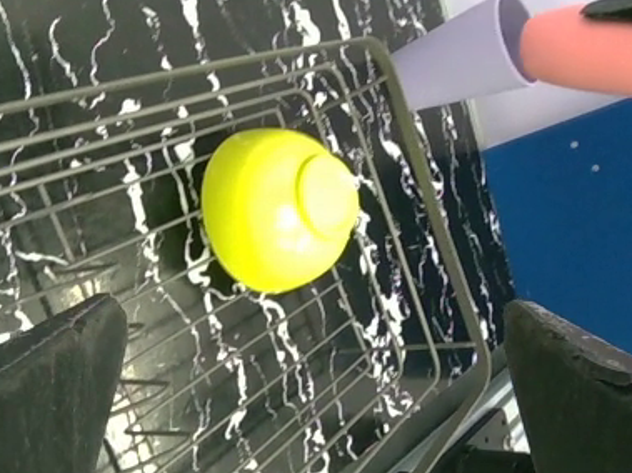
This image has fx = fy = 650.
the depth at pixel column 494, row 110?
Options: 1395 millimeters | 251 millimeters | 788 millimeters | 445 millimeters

788 millimeters

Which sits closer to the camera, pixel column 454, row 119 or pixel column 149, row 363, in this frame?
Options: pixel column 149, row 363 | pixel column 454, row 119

pixel column 149, row 363

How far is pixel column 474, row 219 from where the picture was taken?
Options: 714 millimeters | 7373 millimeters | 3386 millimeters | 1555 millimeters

714 millimeters

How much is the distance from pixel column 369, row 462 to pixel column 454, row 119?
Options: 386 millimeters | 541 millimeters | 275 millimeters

386 millimeters

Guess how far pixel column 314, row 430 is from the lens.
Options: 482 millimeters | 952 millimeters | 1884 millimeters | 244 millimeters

482 millimeters

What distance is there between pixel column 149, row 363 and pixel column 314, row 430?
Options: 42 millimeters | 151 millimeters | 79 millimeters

151 millimeters

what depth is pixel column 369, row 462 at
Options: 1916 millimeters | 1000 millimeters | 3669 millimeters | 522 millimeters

522 millimeters

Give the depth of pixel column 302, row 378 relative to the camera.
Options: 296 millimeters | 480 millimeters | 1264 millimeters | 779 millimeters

480 millimeters

